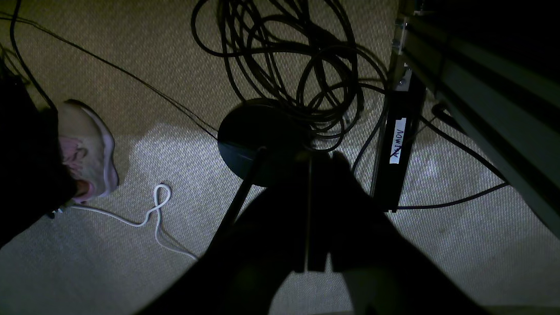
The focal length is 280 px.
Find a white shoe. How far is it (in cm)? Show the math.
Pixel: (90, 149)
Edge pixels: (80, 102), (96, 197)
Size in the image = sqrt((96 - 80)**2 + (197 - 102)**2) = 96 px
Real size ~ 29.5 cm
Distance from the camera = focal length * real size / size in the image = 280 * 29.5 / 96 = 86.0 cm
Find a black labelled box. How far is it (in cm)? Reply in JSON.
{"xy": [397, 149], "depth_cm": 75.7}
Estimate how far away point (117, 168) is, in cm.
87.0
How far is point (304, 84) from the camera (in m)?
0.711
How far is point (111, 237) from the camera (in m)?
1.042
